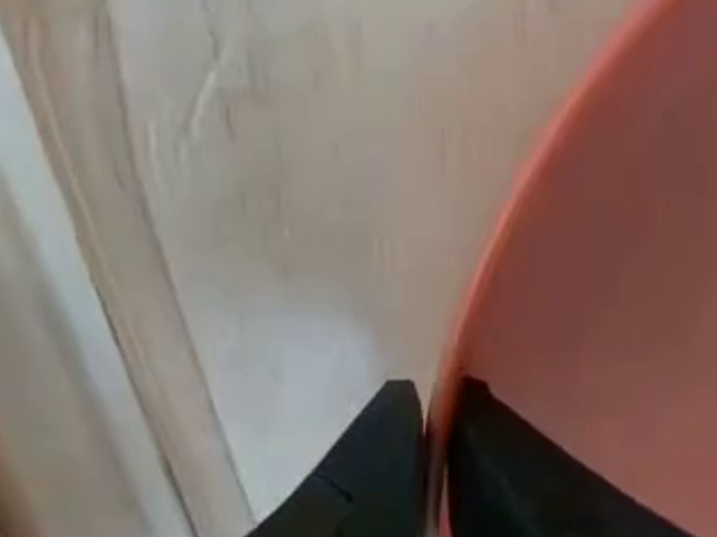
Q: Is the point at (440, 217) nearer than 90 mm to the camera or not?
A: No
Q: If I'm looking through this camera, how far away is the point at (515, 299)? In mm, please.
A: The depth is 109 mm.
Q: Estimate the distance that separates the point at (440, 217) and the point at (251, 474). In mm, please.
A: My estimate is 59 mm.
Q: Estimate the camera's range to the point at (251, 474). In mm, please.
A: Approximately 134 mm.
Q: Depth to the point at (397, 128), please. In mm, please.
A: It's 112 mm away.
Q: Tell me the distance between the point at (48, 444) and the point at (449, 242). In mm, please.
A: Looks like 77 mm.
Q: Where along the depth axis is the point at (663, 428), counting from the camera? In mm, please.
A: Around 126 mm.
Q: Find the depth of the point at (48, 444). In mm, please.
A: 128 mm.
